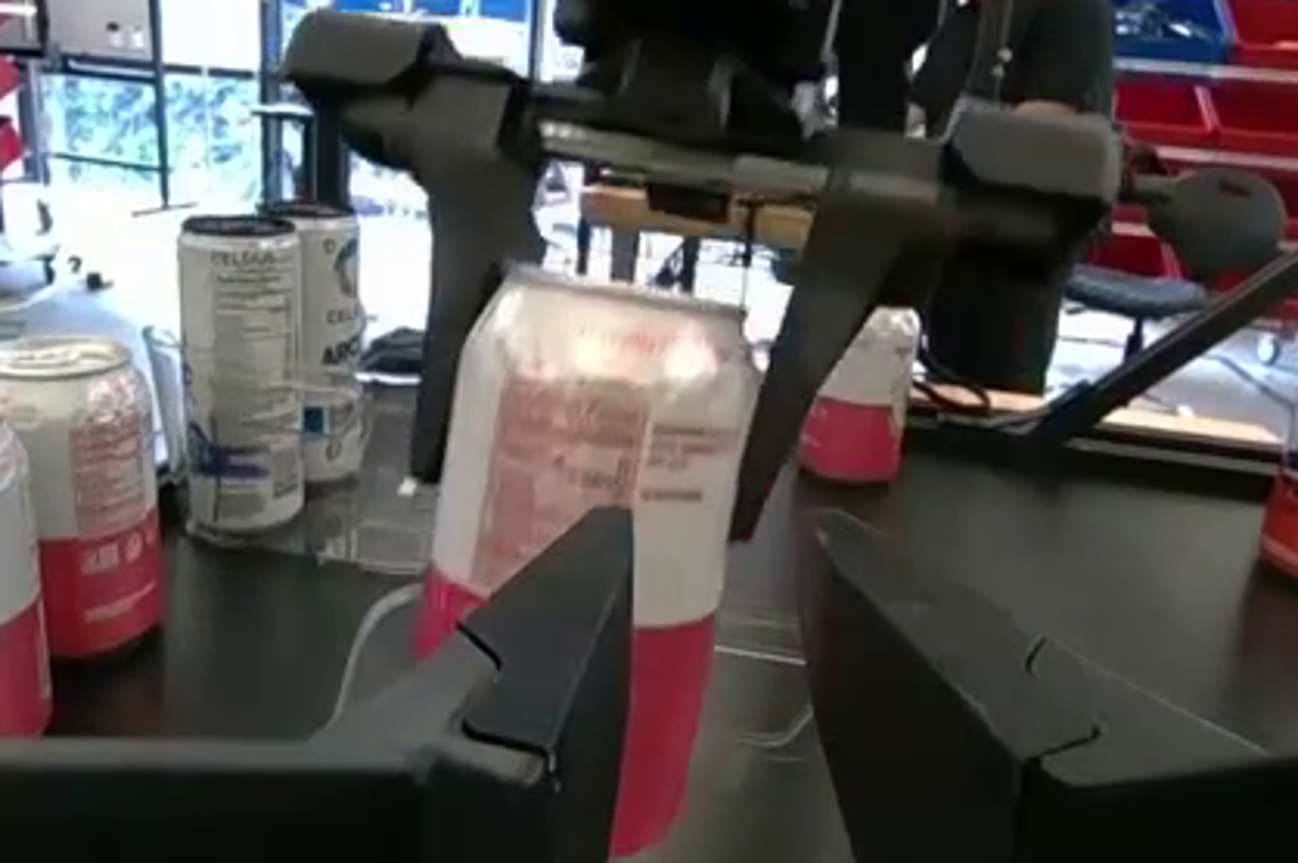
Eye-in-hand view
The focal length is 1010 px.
The width across the silver can at (237, 249) works out to 6 centimeters.
Based on the photo, the length of the silver can at (237, 249) is estimated at 17 centimeters.
Along the camera's viewing axis, the silver can at (237, 249) is 49 centimeters out.
